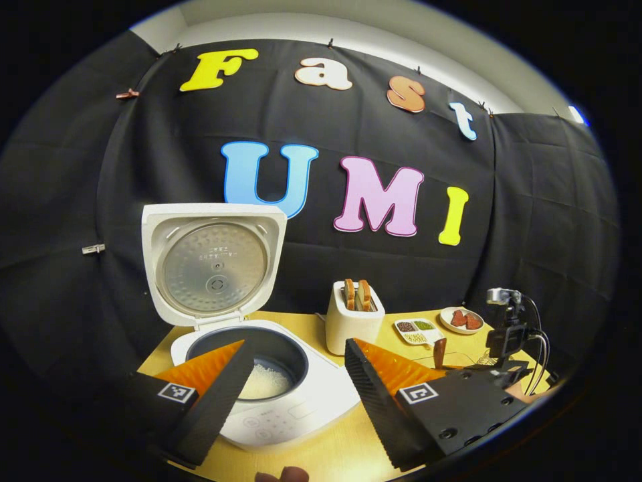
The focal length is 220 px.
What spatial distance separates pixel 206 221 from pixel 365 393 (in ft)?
0.972

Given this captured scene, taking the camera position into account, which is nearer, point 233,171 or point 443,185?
point 233,171

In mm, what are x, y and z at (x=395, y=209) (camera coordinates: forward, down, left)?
(788, -139, -290)

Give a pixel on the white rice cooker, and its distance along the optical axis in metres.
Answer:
(269,402), 0.207 metres

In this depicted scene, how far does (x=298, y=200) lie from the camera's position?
0.697m

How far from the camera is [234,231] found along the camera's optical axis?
0.316 meters

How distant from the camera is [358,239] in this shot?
77.4 cm

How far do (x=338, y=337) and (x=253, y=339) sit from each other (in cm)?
22.1

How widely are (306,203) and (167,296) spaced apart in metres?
0.537

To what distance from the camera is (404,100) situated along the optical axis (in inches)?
28.00

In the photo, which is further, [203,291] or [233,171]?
[233,171]

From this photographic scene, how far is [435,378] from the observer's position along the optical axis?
0.074 m

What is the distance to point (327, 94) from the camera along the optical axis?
64.8 cm

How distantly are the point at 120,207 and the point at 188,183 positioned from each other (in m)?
0.306

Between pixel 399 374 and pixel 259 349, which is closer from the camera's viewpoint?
pixel 399 374

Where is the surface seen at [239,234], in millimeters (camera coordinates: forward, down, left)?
(326, -12, 131)

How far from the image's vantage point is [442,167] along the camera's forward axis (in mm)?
810

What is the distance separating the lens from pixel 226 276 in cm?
34.5
